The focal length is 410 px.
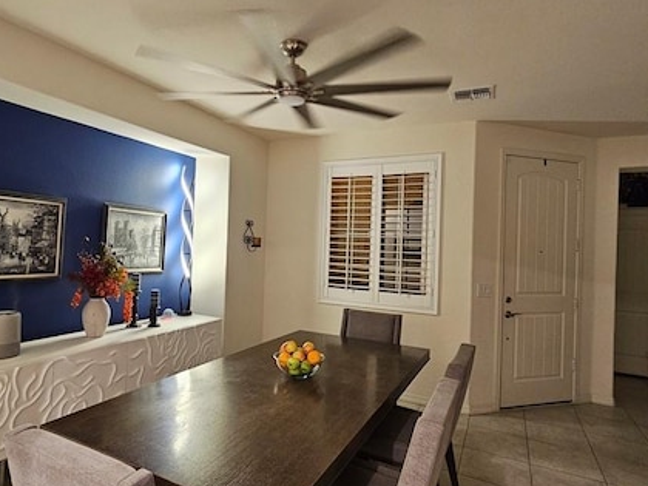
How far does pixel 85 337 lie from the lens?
280cm

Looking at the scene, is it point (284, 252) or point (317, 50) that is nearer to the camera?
point (317, 50)

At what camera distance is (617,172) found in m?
4.24

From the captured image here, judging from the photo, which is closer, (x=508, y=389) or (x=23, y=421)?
(x=23, y=421)

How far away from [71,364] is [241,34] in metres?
2.22

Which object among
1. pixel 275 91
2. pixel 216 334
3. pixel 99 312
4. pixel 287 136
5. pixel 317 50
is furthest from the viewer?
pixel 287 136

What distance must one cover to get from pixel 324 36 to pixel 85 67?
1585 mm

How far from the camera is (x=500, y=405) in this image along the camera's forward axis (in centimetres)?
394

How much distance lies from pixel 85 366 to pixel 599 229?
465cm

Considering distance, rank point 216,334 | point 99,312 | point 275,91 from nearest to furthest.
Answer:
point 275,91 → point 99,312 → point 216,334

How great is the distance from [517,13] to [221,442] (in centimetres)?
233

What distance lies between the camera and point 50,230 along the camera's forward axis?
270 cm

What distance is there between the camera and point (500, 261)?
393cm

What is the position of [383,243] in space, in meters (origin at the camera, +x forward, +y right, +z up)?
(4.17, 0.57, 0.00)

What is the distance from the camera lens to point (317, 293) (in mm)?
4425

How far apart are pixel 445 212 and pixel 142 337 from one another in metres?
2.84

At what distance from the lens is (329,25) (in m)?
2.11

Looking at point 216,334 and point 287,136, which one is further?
point 287,136

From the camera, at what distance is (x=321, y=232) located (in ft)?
14.5

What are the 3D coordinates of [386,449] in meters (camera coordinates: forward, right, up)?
(2.11, 0.30, -1.03)

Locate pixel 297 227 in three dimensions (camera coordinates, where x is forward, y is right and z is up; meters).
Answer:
(4.55, -0.32, 0.18)

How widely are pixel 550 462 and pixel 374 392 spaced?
1877 mm

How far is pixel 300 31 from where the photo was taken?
85.0 inches
